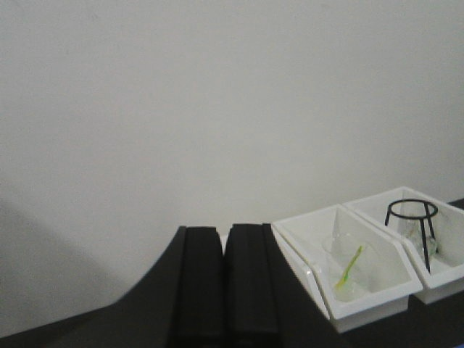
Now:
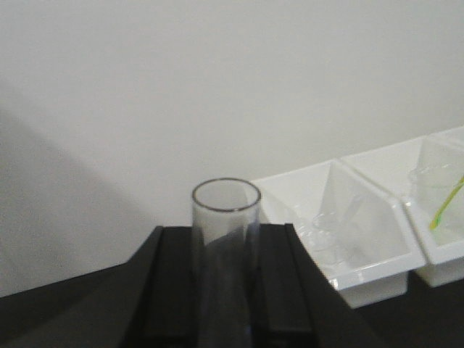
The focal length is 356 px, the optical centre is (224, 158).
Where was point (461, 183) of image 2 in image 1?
[357, 253]
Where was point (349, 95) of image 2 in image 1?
[281, 169]
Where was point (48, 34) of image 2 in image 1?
[24, 119]
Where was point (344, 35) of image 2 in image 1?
[276, 122]
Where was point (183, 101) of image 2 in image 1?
[142, 174]
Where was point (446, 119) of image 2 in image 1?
[357, 187]
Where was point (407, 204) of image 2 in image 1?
[316, 272]
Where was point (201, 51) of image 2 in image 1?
[159, 133]
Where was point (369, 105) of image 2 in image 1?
[297, 177]
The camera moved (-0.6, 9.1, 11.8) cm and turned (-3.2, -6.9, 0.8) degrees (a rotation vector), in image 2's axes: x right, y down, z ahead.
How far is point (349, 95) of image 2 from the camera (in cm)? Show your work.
Match in image 1: (281, 169)
Lens distortion: small
With the camera's turn undone = (281, 169) rotated by (3.2, 6.9, -0.8) degrees = (326, 148)
Shift in y = 148 - 95 = 53 px
Pixels from centre = 148 - 158 = -10 px
Depth = (focal length * move down - pixels from centre * move ahead) / shift = (356 * 9.1 - (-10) * 11.8) / 53 = (3239.6 - (-118)) / 53 = 3357.6 / 53 = 63.4 cm
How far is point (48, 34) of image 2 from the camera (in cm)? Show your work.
Match in image 1: (24, 119)
Lens distortion: small
With the camera's turn undone = (24, 119) rotated by (3.2, 6.9, -0.8) degrees = (75, 104)
Shift in y = 104 - 34 = 70 px
Pixels from centre = 104 - 158 = -54 px
Depth = (focal length * move down - pixels from centre * move ahead) / shift = (356 * 9.1 - (-54) * 11.8) / 70 = (3239.6 - (-637.2)) / 70 = 3876.8 / 70 = 55.4 cm
